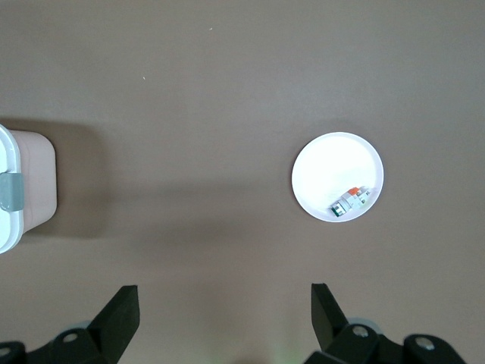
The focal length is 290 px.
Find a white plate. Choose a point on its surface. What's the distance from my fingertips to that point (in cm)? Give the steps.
Where the fingertips would meet: at (224, 290), depth ≈ 16.4 cm
White plate: at (337, 162), depth ≈ 59.9 cm
Forward = object depth − fingertip depth = 59.9 − 16.4 = 43.5 cm
Right of the fingertips ≈ 20.2 cm
Down from the fingertips ≈ -10.2 cm
Straight-line distance = √(forward² + right² + down²) = √(43.5² + 20.2² + (-10.2)²) = 49.0 cm
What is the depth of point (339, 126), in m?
0.59
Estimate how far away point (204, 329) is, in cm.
68.1
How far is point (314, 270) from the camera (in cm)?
64.4
